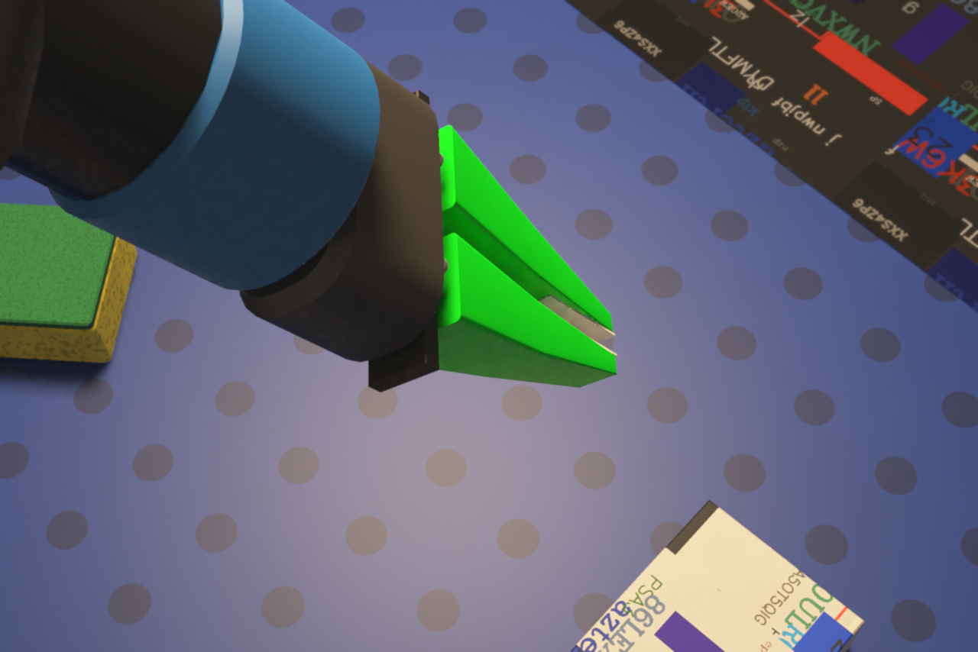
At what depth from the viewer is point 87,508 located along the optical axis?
2.334ft

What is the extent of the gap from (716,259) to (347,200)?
1.501 feet

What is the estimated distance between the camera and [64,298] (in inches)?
28.56

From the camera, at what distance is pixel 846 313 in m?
0.754

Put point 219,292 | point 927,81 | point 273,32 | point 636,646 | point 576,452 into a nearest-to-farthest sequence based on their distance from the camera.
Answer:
point 273,32 → point 636,646 → point 576,452 → point 219,292 → point 927,81

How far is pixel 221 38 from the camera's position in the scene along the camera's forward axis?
1.033ft

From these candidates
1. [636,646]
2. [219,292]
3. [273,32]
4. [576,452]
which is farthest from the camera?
[219,292]

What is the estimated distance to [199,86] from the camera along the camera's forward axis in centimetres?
31.1

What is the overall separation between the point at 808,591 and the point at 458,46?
1.283 feet

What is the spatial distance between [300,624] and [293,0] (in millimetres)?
395

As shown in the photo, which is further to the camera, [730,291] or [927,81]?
[927,81]

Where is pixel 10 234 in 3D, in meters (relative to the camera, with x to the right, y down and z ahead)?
(-0.248, -0.048, 0.747)

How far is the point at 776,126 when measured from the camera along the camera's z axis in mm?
1679

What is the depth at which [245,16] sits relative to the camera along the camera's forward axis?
1.046 feet

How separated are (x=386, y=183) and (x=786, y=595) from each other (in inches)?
13.77

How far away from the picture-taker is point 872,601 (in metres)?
0.674

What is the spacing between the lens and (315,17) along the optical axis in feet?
2.856

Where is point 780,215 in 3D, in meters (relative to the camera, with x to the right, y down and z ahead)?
(0.159, -0.060, 0.786)

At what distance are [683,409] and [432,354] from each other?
36.9 cm

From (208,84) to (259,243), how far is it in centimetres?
4.3

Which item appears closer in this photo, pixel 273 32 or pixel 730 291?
pixel 273 32

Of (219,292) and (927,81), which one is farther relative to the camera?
(927,81)

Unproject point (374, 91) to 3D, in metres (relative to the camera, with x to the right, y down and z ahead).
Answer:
(-0.028, -0.057, 0.352)
